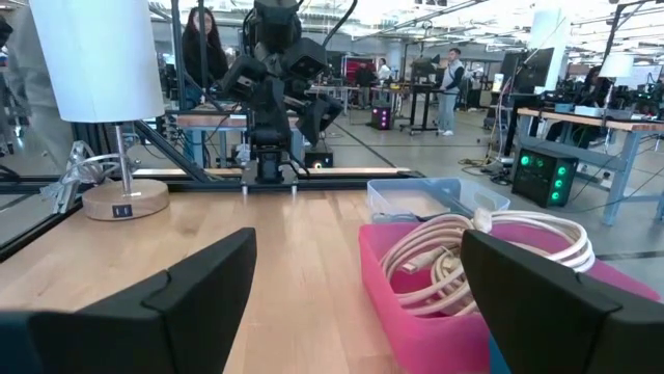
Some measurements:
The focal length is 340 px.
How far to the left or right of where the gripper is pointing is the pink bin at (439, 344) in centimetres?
8.2 right
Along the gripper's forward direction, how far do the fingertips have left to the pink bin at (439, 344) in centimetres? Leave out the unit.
12.7
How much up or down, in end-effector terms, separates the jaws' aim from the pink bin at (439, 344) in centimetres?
17.3 down
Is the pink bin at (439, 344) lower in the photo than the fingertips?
yes
